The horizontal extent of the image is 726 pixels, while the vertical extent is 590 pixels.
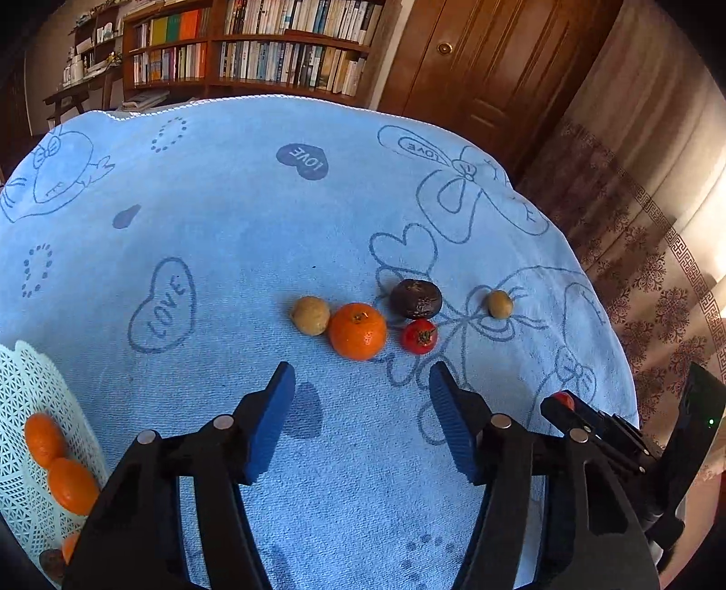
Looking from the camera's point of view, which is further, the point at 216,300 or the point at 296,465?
the point at 216,300

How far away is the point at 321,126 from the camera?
0.351 m

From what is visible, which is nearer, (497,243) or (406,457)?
(406,457)

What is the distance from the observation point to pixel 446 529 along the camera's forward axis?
0.137 meters

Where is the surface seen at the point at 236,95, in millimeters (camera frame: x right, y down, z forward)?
(-655, -1070, 1081)

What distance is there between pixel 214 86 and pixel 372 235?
1.487m

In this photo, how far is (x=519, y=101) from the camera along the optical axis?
92.3 cm

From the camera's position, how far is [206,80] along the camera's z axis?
94.4cm

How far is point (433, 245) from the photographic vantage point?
27.8 centimetres

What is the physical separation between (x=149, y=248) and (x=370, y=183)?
0.245 meters

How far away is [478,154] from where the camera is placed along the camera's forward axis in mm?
433

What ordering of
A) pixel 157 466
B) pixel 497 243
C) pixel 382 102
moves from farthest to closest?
pixel 382 102 > pixel 497 243 > pixel 157 466

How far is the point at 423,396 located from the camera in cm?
19.1

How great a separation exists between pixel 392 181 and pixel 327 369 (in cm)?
24.1

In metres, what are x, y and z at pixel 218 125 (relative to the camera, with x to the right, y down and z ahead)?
(-0.197, -0.239, 0.297)

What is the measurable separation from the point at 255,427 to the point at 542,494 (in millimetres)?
248

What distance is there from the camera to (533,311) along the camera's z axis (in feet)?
0.893

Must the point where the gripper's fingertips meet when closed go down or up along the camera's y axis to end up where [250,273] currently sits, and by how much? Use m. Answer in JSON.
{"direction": "up", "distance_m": 0.054}

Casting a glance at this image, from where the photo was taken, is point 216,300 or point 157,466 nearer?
point 157,466

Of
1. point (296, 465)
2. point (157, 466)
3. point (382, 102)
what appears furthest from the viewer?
point (382, 102)

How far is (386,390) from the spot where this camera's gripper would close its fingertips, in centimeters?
6.7

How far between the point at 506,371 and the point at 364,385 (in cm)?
13.3

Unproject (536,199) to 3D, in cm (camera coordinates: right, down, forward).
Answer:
(75.6, -41.9, 97.5)

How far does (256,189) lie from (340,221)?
9.5cm

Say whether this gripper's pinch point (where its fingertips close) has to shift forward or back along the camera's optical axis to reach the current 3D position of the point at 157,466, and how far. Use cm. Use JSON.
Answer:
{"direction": "back", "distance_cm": 8.1}

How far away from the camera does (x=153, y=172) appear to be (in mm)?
239

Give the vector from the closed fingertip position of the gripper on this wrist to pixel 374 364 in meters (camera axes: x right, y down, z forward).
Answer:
(0.010, 0.013, 0.065)
